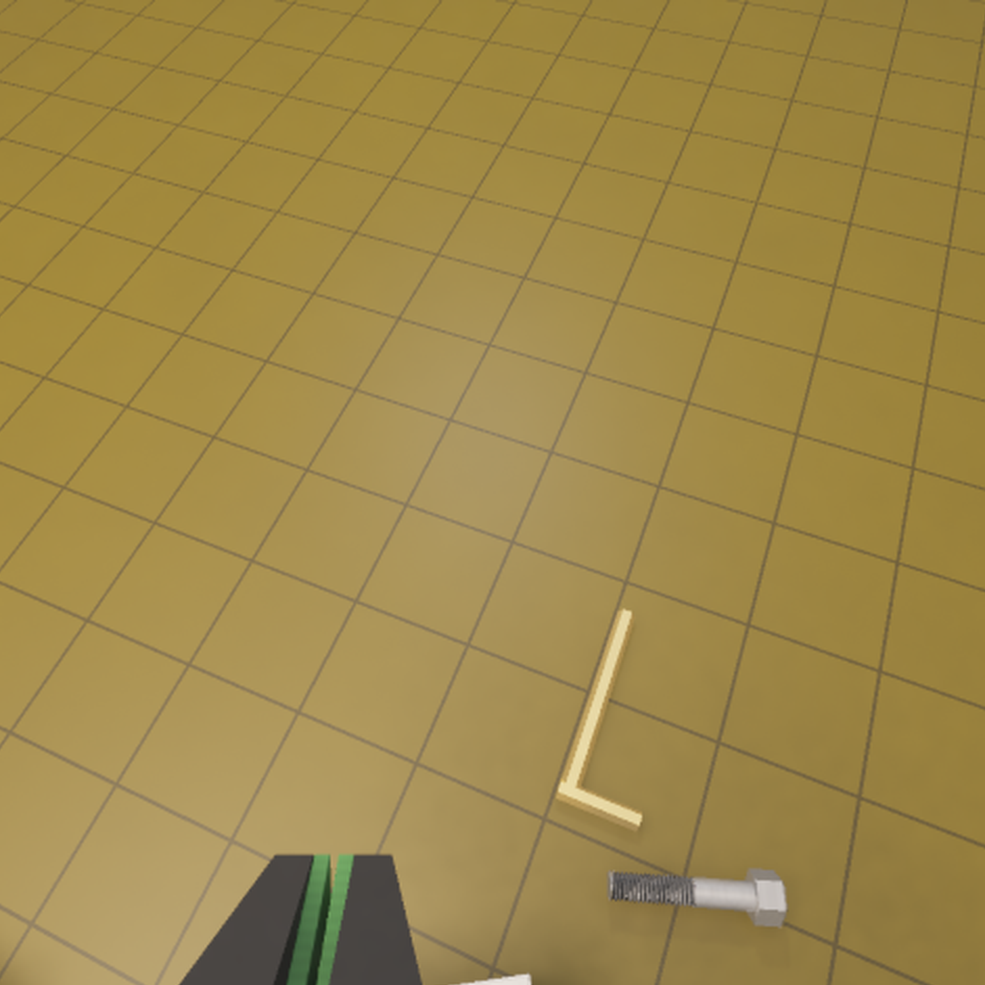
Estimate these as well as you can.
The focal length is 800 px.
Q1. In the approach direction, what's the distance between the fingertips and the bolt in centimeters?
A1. 11.1

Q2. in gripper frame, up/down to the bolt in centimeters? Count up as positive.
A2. -9.1

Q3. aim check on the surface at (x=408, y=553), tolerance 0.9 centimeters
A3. No

